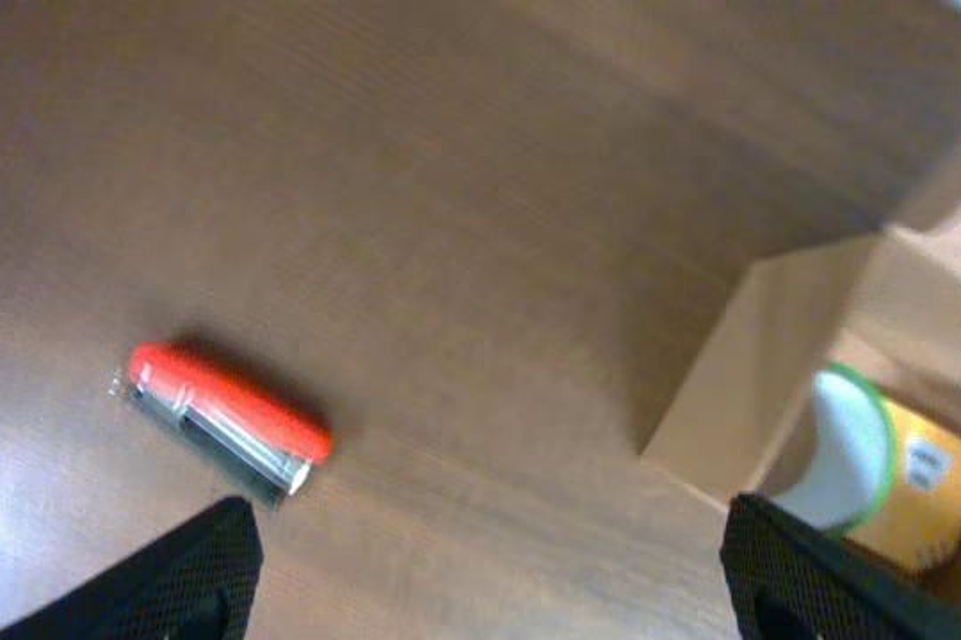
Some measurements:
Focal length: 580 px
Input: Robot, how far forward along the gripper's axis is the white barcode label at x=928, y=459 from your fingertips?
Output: Around 0.186 meters.
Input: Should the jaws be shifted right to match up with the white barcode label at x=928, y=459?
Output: Yes.
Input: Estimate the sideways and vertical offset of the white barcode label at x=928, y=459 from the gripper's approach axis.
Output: 0.243 meters to the right; 0.140 meters down.
